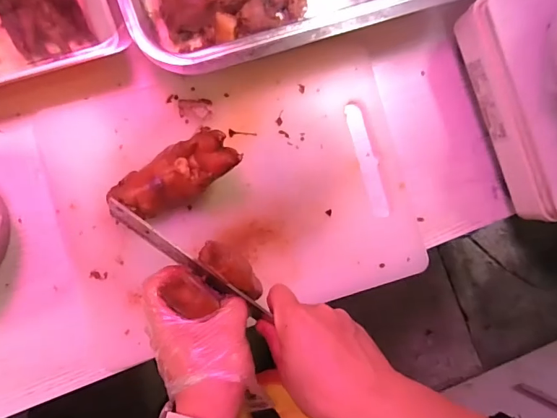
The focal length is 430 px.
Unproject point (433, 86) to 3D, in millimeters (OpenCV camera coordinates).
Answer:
(197, -157, 565)

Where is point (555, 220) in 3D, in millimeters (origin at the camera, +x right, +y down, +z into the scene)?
(301, 12, 492)

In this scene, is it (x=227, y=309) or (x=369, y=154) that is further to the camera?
(x=369, y=154)

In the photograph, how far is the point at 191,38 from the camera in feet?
1.67

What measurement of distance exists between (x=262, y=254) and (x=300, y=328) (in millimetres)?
172

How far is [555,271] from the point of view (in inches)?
59.11

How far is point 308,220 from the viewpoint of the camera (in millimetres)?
516

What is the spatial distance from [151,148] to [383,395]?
34.5 centimetres

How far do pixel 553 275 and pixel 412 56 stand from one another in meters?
1.26

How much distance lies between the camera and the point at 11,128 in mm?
472

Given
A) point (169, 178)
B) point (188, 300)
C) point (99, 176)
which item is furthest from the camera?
point (99, 176)

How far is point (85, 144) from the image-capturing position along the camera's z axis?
18.78 inches

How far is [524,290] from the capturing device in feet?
4.91

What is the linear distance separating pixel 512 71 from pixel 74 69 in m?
0.48

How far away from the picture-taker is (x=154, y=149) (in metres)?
0.49

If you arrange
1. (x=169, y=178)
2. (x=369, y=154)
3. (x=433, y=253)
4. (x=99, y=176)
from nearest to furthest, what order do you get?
1. (x=169, y=178)
2. (x=99, y=176)
3. (x=369, y=154)
4. (x=433, y=253)

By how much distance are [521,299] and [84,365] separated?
1.45 metres

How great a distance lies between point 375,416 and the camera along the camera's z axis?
30.4 centimetres

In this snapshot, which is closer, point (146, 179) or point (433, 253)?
point (146, 179)

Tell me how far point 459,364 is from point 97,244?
134.7 cm

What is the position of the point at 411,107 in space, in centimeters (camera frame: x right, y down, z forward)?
(16.7, -12.8, 55.6)

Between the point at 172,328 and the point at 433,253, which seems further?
the point at 433,253

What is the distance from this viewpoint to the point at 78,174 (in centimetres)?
47.5
